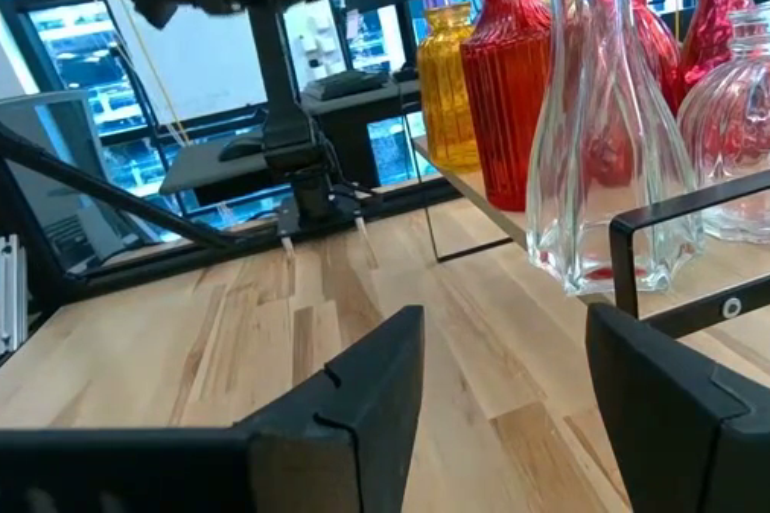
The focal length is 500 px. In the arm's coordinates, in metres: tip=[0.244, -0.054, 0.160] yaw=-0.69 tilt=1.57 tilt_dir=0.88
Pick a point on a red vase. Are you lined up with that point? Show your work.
Red vase: at (507, 46)
Where the gripper would land if lowered vertically: below the image
Error right in the image ≈ 0.022 m
Error up in the image ≈ 0.156 m
Image right, in the arm's axes = (cos(yaw), sin(yaw)) = (cos(-0.69), sin(-0.69)) = (0.771, -0.637)
Image up, in the arm's axes = (-sin(yaw), cos(yaw)) = (0.637, 0.771)
Move = error right × image right + error up × image up = 0.022 × (0.771, -0.637) + 0.156 × (0.637, 0.771) = (0.116, 0.106) m
Goal = tip + move = (0.244, -0.054) + (0.116, 0.106) = (0.360, 0.052) m
Length of the move = √(0.116² + 0.106²) = 0.157 m
Lined up (within 0.02 m)? 0.157 ≥ 0.02, so no
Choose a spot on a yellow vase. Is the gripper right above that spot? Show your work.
Yellow vase: at (454, 154)
Where the gripper would land if lowered vertically: below the image
Error right in the image ≈ -0.018 m
Error up in the image ≈ 0.268 m
Image right, in the arm's axes = (cos(yaw), sin(yaw)) = (cos(-0.69), sin(-0.69)) = (0.771, -0.637)
Image up, in the arm's axes = (-sin(yaw), cos(yaw)) = (0.637, 0.771)
Move = error right × image right + error up × image up = -0.018 × (0.771, -0.637) + 0.268 × (0.637, 0.771) = (0.157, 0.218) m
Goal = tip + move = (0.244, -0.054) + (0.157, 0.218) = (0.401, 0.164) m
Length of the move = √(0.157² + 0.218²) = 0.269 m
Lined up (within 0.02 m)? 0.269 ≥ 0.02, so no
